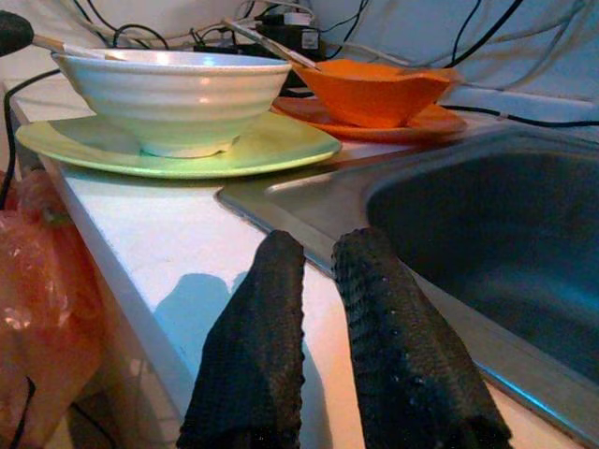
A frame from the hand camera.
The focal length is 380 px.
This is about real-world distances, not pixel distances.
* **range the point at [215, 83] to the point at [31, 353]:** 38.5 cm
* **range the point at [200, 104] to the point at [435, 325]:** 18.5 cm
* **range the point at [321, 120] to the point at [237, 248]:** 24.6 cm
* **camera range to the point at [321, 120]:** 38.6 cm
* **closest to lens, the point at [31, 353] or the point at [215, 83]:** The point at [215, 83]
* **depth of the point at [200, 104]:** 21.0 cm
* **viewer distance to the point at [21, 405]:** 41.9 cm
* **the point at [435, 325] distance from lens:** 6.5 cm
